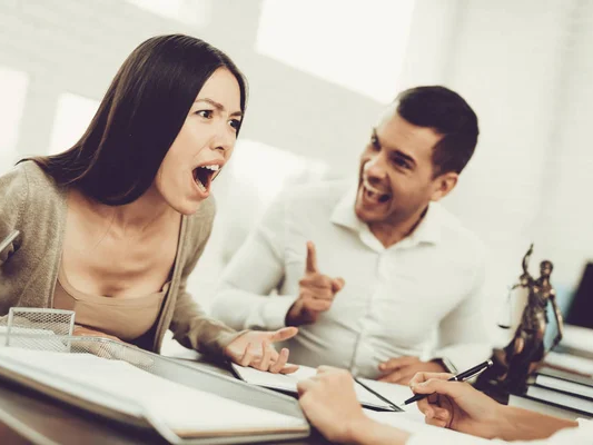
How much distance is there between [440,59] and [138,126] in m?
2.45

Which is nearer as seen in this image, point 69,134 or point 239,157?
point 69,134

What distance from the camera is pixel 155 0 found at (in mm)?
2008

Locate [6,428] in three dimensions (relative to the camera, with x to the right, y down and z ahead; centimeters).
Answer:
(-22, 16, 49)

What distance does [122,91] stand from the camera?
1.14m

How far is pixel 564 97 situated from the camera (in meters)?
3.06

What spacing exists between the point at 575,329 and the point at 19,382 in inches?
95.0

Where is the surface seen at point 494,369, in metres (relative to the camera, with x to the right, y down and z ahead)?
(0.51, 0.38, 1.64)

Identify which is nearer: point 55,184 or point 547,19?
point 55,184

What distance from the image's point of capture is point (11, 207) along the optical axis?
109 cm

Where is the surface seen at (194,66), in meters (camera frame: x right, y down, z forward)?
(-0.18, -0.28, 1.14)

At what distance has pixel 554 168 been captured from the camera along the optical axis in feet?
10.1

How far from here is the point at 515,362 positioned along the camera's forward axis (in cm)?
156

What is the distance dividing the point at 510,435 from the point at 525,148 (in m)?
2.36

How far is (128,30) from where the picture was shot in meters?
1.94

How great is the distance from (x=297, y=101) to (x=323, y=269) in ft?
2.79

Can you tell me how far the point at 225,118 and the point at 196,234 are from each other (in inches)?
12.7

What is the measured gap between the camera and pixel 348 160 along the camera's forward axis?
276cm

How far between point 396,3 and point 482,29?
552 millimetres

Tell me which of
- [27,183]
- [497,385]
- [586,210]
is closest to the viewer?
[27,183]

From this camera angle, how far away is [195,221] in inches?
55.0

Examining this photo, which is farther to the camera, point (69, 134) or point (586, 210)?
point (586, 210)

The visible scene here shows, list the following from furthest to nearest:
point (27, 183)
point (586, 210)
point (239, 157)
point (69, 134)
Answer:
point (586, 210) → point (239, 157) → point (69, 134) → point (27, 183)
